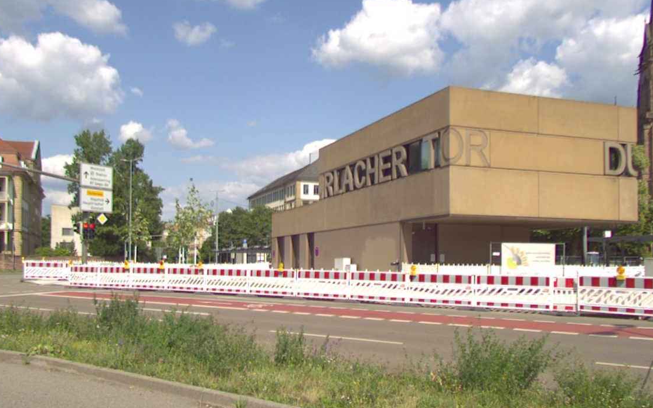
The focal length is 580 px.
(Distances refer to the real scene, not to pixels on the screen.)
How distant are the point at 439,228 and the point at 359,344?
1617 centimetres

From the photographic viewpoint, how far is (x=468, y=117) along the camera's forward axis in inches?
891

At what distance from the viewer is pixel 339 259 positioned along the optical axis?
30.9 m

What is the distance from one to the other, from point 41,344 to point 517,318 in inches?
450

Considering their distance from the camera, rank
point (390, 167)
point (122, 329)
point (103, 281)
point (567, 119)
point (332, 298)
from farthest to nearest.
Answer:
point (103, 281)
point (390, 167)
point (567, 119)
point (332, 298)
point (122, 329)

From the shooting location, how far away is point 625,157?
83.3 feet

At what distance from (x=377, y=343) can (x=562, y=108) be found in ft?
57.4

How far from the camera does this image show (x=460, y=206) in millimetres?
22088

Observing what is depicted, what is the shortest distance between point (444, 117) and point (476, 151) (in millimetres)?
1756

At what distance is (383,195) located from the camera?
87.5 ft

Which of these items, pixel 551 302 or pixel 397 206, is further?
pixel 397 206

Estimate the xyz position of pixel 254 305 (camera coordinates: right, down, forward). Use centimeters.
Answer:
(-219, 302, 1760)

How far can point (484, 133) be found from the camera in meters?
22.8

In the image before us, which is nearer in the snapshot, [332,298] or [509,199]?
[332,298]

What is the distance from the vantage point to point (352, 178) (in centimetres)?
3045

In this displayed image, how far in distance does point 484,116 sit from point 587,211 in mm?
5821

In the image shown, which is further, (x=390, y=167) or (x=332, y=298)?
(x=390, y=167)

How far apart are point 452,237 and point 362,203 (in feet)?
15.6

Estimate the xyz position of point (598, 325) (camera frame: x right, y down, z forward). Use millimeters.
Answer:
(5996, 2637, 13403)

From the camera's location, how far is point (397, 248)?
2522 cm

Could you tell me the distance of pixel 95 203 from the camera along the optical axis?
1138 inches

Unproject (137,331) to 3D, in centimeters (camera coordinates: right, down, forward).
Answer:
(-280, 184, 839)

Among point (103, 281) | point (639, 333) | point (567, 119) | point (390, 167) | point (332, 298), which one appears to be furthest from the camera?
point (103, 281)
